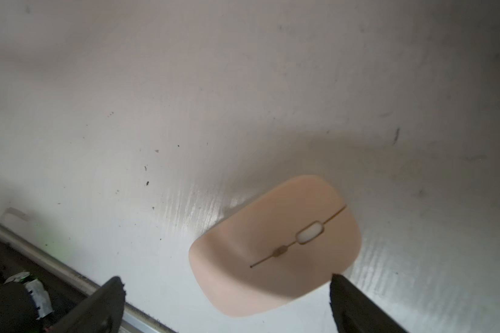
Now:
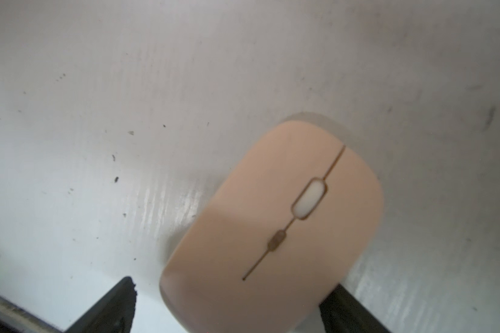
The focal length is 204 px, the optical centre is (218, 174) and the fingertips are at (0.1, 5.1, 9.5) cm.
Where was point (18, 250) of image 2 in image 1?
[82, 234]
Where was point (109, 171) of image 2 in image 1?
[142, 177]
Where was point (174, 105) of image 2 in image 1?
[185, 131]
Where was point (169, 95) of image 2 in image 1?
[181, 124]
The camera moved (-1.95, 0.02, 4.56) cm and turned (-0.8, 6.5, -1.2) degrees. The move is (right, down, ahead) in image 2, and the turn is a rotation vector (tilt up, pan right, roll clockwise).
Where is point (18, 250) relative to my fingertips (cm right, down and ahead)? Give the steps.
Same point in image 1: (82, 234)
Lens distortion: small
Corrected for the turn = (82, 234) rotated by (0.8, -6.5, 1.2) degrees = (45, 233)
Shift in x = 45 − 18 = 27 px
Pixels from centre = 45 − 218 = -173 px
Depth = (focal length × move right − pixels from centre × move ahead) ÷ shift = (204 × (-1.95) − (-173) × 4.56) ÷ 27 = (-397.8 − (-788.88)) ÷ 27 = 391.08 ÷ 27 = 14.5 cm
Right of the camera ≈ -14.3 cm
Down from the camera ≈ 5.1 cm
Offset = (right, down, depth) − fingertips = (-14.3, 5.1, 14.5) − (0.1, 5.1, 9.5) = (-14.4, 0.0, 5.0) cm
Would the fingertips close on that exact spot? no
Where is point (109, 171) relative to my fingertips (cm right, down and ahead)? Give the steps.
Same point in image 1: (142, 177)
Lens distortion: small
Corrected for the turn = (142, 177) rotated by (0.8, -6.5, 1.2) degrees = (114, 172)
Shift in x = 114 − 109 = 5 px, too small to triangulate
Estimated depth ≈ 12.4 cm
Right of the camera = (x − centre x) × depth ÷ focal length = (109 − 218) × 12.4 ÷ 204 = -6.6 cm
Down from the camera = (y − centre y) × depth ÷ focal length = (171 − 174) × 12.4 ÷ 204 = -0.2 cm
Offset = (right, down, depth) − fingertips = (-6.6, -0.2, 12.4) − (0.1, 5.1, 9.5) = (-6.7, -5.3, 2.9) cm
Would the fingertips close on that exact spot? no
